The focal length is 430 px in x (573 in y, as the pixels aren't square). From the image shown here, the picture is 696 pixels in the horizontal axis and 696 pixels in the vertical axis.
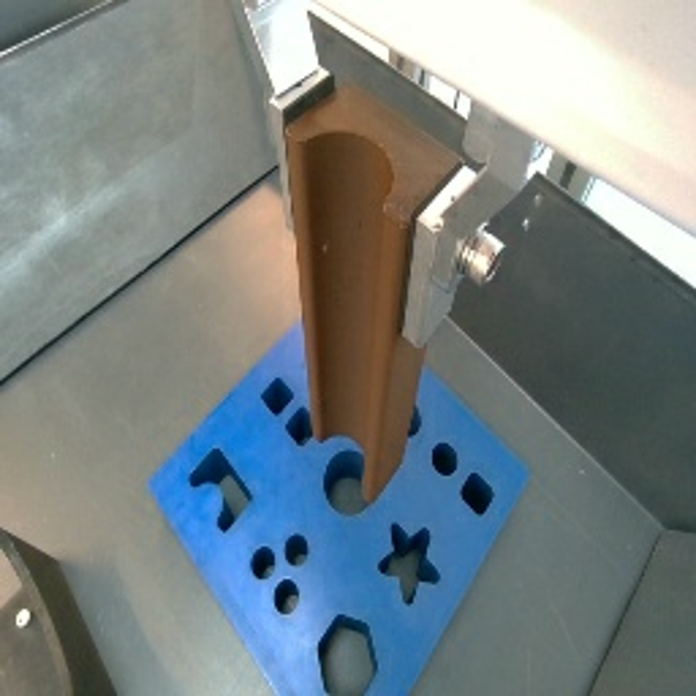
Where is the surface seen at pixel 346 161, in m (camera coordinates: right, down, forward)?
(0.002, -0.043, 0.129)

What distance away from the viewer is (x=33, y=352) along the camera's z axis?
457 millimetres

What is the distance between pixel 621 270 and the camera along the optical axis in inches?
12.66

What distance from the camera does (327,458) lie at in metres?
0.363

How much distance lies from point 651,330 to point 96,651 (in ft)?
1.575

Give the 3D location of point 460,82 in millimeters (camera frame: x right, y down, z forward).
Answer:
(23, -38, 81)

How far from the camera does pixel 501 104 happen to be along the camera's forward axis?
77mm

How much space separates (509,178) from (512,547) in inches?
13.71

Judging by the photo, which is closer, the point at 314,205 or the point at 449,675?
the point at 314,205

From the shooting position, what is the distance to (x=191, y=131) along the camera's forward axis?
1.733 ft

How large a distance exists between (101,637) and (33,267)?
296 mm

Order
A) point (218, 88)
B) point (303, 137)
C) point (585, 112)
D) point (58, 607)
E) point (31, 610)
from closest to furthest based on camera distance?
point (585, 112) → point (303, 137) → point (58, 607) → point (31, 610) → point (218, 88)

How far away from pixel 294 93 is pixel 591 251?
29.4 centimetres

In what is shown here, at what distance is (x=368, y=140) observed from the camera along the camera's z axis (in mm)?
123

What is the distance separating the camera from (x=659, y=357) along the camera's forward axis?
32.8 centimetres

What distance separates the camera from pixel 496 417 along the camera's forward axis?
0.434m

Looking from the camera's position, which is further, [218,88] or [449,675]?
[218,88]

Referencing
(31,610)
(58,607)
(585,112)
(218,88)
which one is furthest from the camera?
(218,88)

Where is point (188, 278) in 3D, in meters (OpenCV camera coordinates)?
(-0.181, -0.062, 0.508)

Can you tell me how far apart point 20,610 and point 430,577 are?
343 millimetres

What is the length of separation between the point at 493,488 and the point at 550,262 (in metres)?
0.153

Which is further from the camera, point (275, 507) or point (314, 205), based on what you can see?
point (275, 507)

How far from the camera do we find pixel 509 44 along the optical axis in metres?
0.072
